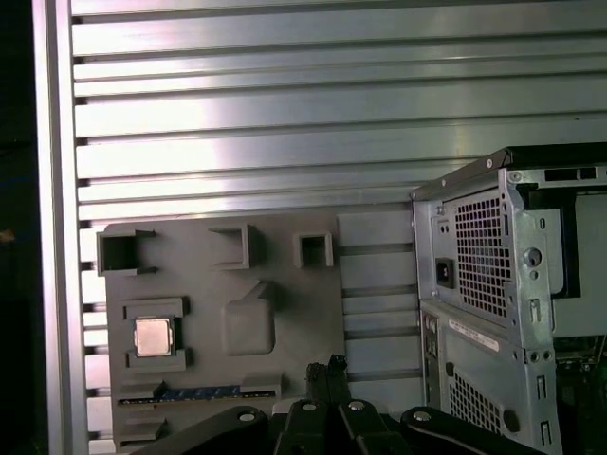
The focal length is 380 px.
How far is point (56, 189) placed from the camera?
1.185ft

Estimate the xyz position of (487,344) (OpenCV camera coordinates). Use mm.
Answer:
(110, 66, 221)

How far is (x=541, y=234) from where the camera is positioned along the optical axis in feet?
0.617

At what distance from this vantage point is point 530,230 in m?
0.188

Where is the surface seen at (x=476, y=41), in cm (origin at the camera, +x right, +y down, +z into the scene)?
(17.2, -18.9, 36.7)

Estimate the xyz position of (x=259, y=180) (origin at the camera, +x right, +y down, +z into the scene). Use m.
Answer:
(-0.041, -0.050, 0.362)

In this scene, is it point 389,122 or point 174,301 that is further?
point 389,122

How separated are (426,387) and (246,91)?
327 millimetres

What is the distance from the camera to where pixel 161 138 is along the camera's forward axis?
1.193 feet

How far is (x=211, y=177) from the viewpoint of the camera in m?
0.362

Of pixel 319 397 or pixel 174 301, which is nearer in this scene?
pixel 319 397

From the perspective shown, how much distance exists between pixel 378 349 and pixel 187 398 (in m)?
0.179

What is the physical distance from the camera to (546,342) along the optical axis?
0.612ft

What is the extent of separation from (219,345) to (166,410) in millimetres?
78

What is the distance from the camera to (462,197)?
0.918ft

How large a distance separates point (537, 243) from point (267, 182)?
23.7 centimetres

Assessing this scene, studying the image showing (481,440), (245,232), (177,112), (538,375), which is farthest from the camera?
(177,112)

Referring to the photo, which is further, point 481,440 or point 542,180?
point 542,180

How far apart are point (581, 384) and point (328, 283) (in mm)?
247

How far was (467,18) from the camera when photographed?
1.204 ft

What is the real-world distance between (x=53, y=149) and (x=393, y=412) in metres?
0.403

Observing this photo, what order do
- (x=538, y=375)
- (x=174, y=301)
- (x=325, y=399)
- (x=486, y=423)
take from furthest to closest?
(x=174, y=301) > (x=486, y=423) > (x=538, y=375) > (x=325, y=399)

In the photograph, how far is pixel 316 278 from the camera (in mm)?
354
